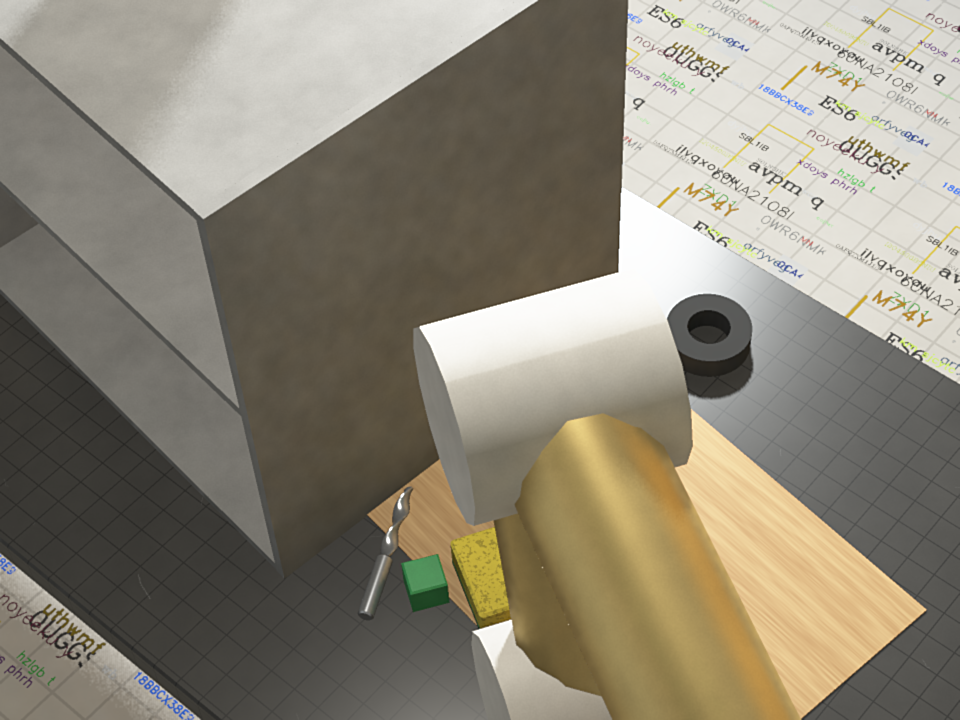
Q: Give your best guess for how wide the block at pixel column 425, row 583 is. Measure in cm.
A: 3 cm
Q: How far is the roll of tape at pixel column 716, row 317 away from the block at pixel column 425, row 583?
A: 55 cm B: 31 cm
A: B: 31 cm
